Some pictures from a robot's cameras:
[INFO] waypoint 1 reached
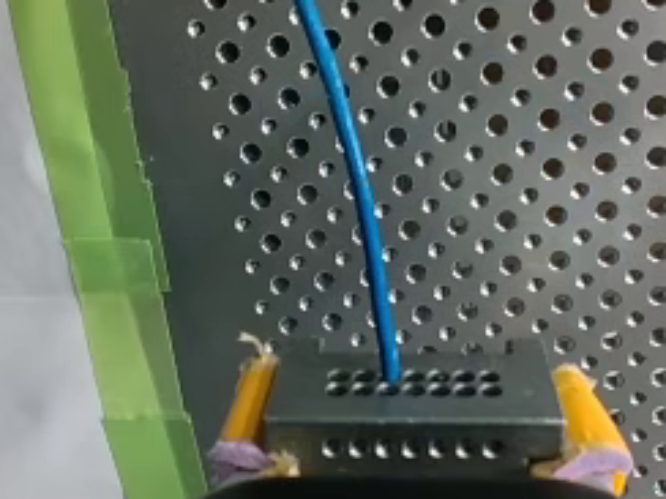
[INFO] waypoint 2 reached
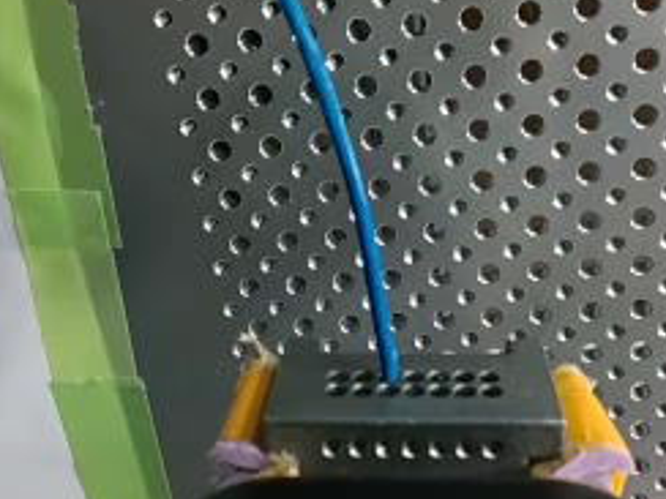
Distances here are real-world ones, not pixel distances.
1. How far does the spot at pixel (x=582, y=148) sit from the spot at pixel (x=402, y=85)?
approximately 7.1 cm
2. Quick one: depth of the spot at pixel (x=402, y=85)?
approximately 30.1 cm
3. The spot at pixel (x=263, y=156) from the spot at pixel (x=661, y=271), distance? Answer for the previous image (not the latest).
approximately 17.0 cm
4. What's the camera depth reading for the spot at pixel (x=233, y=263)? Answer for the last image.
approximately 34.3 cm
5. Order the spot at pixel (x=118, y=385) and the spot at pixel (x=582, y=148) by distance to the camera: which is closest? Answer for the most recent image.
the spot at pixel (x=582, y=148)
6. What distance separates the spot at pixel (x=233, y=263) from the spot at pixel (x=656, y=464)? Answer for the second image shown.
approximately 20.4 cm
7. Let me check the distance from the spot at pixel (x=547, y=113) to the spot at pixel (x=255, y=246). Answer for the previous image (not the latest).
approximately 13.3 cm
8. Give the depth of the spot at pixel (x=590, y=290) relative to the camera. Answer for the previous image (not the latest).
approximately 33.6 cm
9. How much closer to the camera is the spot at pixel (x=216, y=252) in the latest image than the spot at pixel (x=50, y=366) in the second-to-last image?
5.7 cm
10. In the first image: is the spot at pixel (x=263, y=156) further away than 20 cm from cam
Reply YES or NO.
YES
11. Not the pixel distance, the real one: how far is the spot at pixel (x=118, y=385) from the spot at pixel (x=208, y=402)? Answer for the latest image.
approximately 4.1 cm
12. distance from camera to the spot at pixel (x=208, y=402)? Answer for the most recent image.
approximately 37.5 cm
